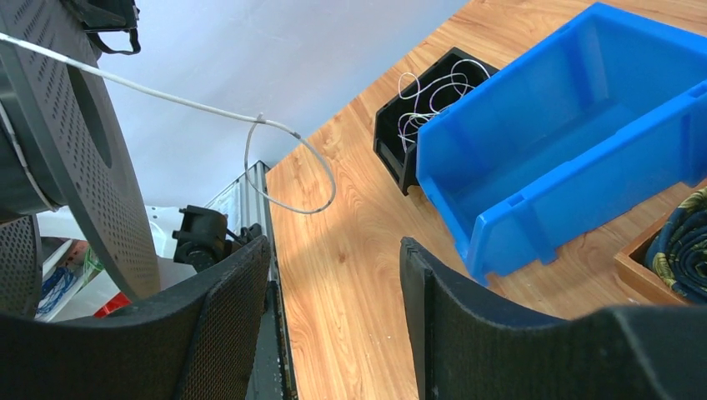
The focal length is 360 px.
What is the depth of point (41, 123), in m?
0.14
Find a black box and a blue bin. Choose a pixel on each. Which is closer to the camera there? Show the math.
Black box: at (400, 133), depth ≈ 52.9 cm
Blue bin: at (567, 142), depth ≈ 39.9 cm
Compare the depths: 39.9 < 52.9
Closer: blue bin
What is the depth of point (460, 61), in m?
0.46
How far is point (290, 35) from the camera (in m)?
0.70
